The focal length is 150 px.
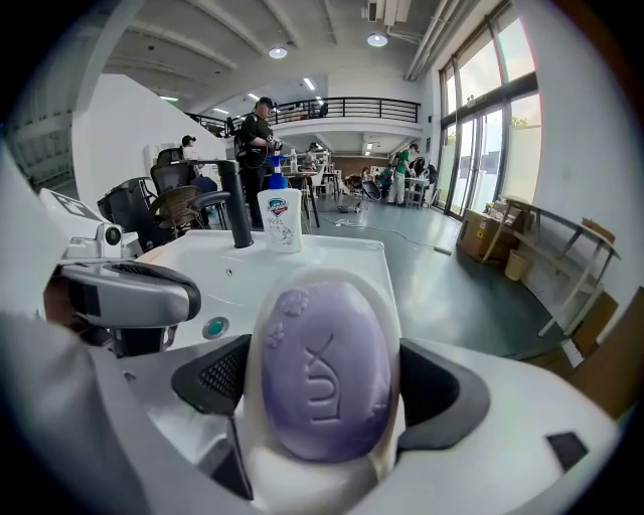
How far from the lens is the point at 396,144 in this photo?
4596 millimetres

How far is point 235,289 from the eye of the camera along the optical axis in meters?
0.29

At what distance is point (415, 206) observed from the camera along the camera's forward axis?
354.2cm

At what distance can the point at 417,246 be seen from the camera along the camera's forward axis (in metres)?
1.49

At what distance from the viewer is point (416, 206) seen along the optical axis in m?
3.54

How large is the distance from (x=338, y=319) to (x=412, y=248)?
166.4cm

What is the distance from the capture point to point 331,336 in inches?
2.68

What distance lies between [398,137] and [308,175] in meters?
5.13

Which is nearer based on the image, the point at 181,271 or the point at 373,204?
the point at 181,271

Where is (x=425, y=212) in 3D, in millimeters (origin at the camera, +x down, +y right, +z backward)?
(-1200, 2404, -3055)

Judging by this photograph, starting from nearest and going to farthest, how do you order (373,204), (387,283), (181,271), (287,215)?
(387,283)
(287,215)
(181,271)
(373,204)

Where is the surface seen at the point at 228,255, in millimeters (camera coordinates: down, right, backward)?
(-17, -193, -288)

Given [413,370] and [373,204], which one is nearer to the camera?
[413,370]

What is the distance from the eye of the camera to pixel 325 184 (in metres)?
4.36

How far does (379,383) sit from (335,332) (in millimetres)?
42

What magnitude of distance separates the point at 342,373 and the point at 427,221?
3.09m

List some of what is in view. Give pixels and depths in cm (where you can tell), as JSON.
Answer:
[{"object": "purple soap", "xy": [322, 342], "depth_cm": 6.8}, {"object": "white soap dish", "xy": [301, 485]}]

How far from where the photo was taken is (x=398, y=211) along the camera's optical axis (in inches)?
115.06
